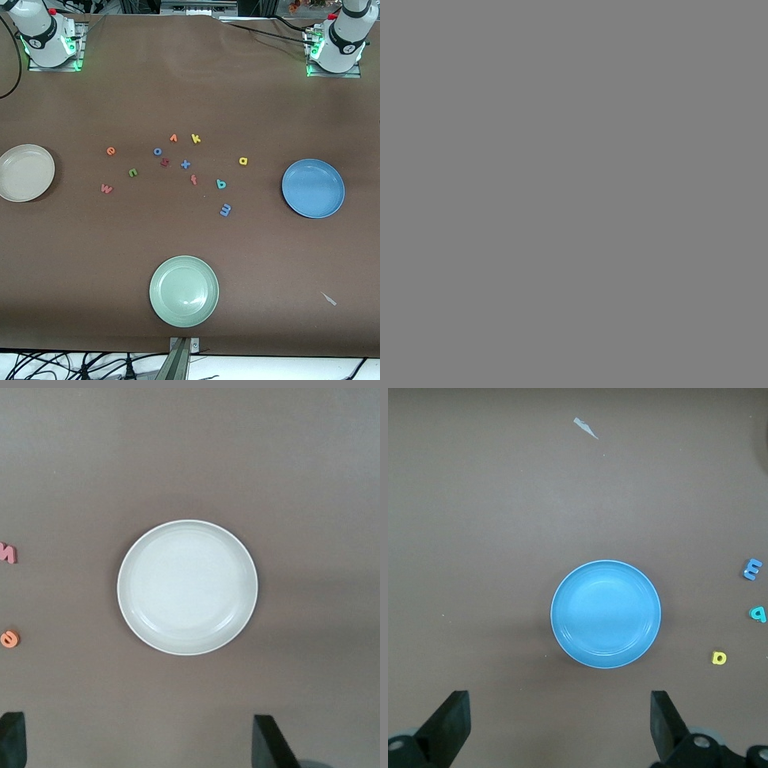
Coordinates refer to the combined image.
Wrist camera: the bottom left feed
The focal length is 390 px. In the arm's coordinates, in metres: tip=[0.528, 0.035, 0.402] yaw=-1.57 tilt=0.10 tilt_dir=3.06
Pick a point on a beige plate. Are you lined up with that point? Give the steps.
Beige plate: at (187, 588)
Going straight down, the gripper lands at: (160, 563)
Error right in the image: about 0.040 m
Error up in the image: about -0.036 m
Image right, in the arm's axes = (cos(yaw), sin(yaw)) = (cos(-1.57), sin(-1.57)) = (0.001, -1.000)
Image up, in the arm's axes = (-sin(yaw), cos(yaw)) = (1.000, 0.001)
Move = error right * image right + error up * image up = 0.040 * (0.001, -1.000) + (-0.036) * (1.000, 0.001) = (-0.036, -0.040) m
New position = tip + move = (0.528, 0.035) + (-0.036, -0.040) = (0.492, -0.005) m
Distance to move = sqrt((-0.036)^2 + (-0.040)^2) = 0.054 m
Lined up (within 0.02 m)? 0.054 >= 0.02, so no
